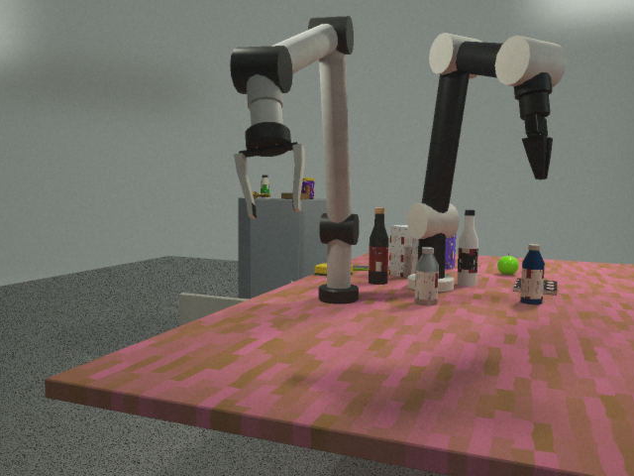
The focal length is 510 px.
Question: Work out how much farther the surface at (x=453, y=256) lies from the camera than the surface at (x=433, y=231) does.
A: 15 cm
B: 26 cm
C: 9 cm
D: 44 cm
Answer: D

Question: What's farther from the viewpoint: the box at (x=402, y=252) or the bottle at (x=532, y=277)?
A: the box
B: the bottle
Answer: A

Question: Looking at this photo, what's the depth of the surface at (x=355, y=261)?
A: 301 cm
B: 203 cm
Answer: B

